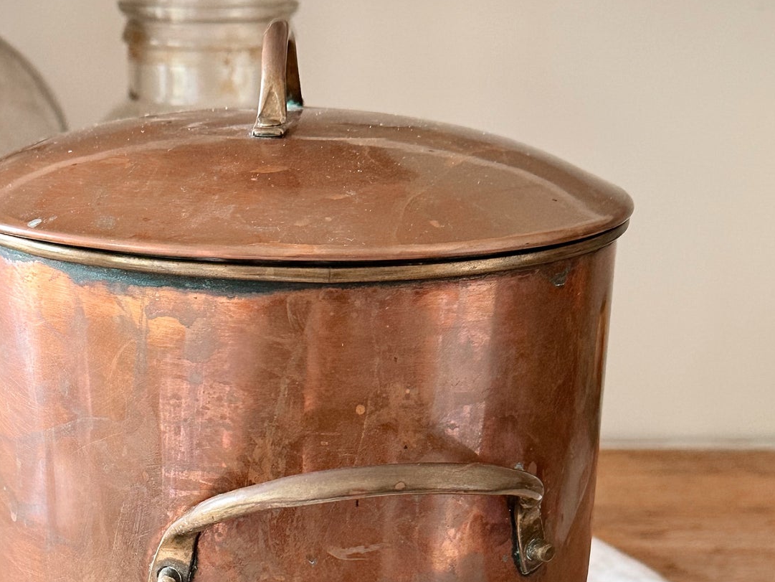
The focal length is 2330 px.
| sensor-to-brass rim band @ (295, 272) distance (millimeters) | 625 |
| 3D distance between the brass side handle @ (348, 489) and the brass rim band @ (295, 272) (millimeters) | 61 |
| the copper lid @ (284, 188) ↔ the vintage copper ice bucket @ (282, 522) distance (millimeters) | 93 |
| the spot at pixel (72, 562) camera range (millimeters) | 684 |
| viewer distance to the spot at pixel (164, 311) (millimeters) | 640 |
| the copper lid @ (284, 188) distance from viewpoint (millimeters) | 644 |
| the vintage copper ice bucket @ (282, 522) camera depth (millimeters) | 655 |
